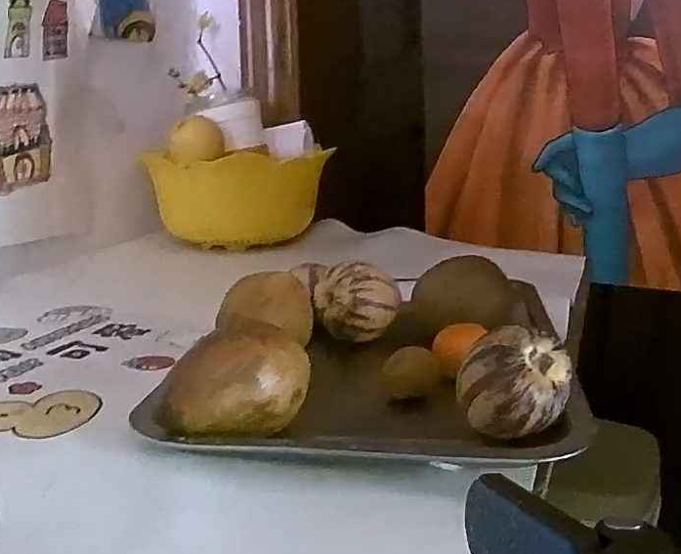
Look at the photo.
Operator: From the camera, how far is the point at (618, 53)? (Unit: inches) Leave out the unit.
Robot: 36.2
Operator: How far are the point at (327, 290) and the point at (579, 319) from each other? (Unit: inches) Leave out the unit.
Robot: 8.9
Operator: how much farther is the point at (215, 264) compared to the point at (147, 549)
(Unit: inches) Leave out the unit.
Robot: 17.9
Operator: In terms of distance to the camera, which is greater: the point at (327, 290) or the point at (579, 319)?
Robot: point at (579, 319)
